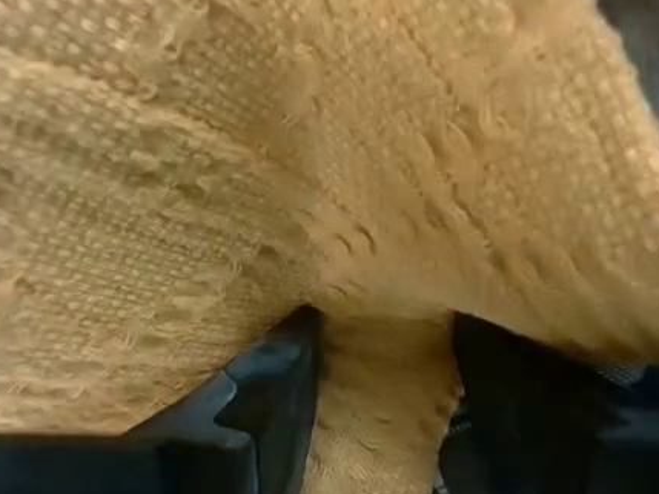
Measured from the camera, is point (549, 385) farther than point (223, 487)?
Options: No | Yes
Yes
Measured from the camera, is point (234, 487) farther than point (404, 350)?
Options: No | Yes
No
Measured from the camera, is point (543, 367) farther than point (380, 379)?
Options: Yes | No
No
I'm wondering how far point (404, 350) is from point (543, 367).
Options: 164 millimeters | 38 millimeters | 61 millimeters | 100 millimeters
38 millimeters
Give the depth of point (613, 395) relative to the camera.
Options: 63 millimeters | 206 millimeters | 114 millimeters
63 millimeters
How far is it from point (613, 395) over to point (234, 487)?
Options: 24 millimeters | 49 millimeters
49 millimeters
